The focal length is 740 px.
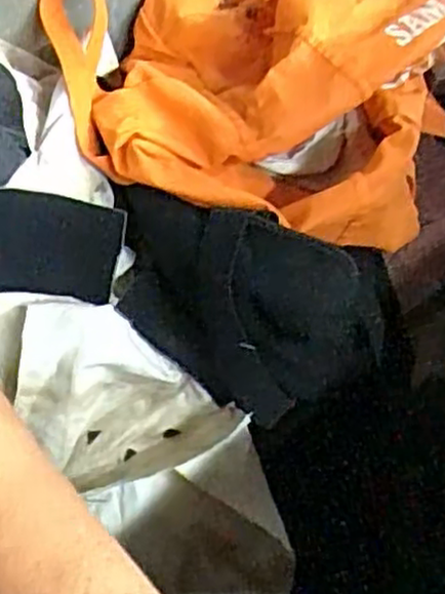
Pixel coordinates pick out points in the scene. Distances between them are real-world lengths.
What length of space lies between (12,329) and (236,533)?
21.0cm

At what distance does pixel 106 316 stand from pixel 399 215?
22.1cm

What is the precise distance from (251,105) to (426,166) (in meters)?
0.23

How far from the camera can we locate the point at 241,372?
50.2 centimetres

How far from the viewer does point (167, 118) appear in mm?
523

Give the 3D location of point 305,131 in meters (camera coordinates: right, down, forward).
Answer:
(0.056, -0.114, 0.514)

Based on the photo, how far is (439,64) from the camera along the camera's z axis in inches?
23.26

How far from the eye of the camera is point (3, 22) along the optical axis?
0.54m

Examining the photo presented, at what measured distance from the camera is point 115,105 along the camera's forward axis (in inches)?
20.77

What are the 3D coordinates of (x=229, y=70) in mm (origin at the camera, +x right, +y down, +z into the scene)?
(5, -192, 621)

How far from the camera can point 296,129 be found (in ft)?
1.67

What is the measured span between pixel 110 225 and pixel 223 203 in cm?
7.6

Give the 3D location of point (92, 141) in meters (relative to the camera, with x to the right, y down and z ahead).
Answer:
(-0.092, -0.111, 0.517)

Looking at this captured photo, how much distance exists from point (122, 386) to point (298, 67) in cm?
25.4

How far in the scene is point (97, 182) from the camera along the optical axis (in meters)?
0.51

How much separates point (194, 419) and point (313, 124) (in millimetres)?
218

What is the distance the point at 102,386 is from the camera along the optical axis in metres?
0.51

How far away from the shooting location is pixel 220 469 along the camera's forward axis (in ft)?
1.71
